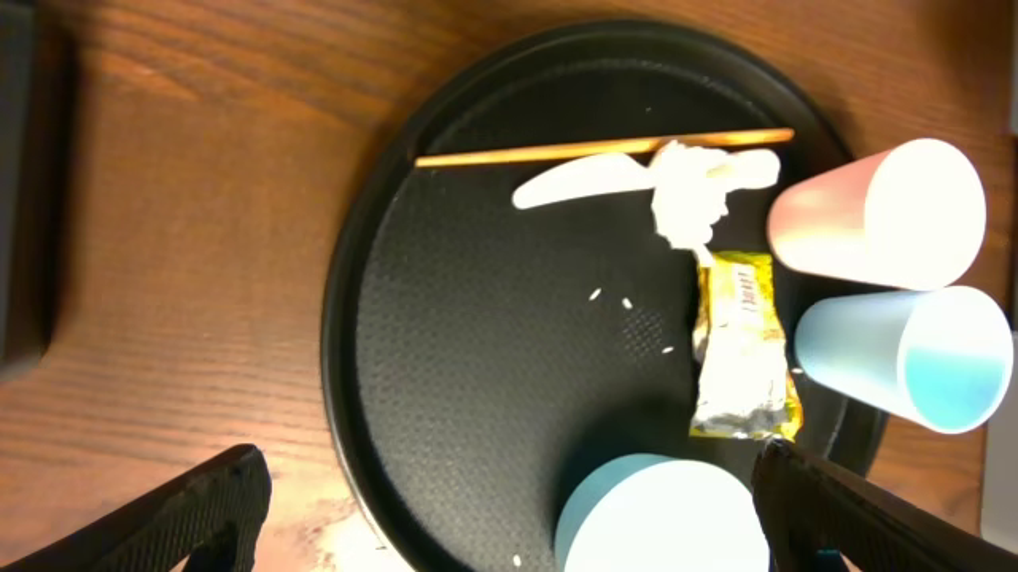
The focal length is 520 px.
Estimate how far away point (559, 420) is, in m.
0.299
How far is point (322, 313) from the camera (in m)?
0.249
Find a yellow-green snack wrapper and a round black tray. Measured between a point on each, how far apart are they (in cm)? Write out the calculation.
Yellow-green snack wrapper: at (748, 402), depth ≈ 30.2 cm
Round black tray: at (503, 382), depth ≈ 29.0 cm
Offset in the image plane ≈ 14.4 cm
Depth offset = 30.2 − 29.0 = 1.2 cm
Total distance = √(offset in the image plane² + depth offset²) = √(14.4² + 1.2²) = 14.4 cm
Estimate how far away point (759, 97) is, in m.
0.324
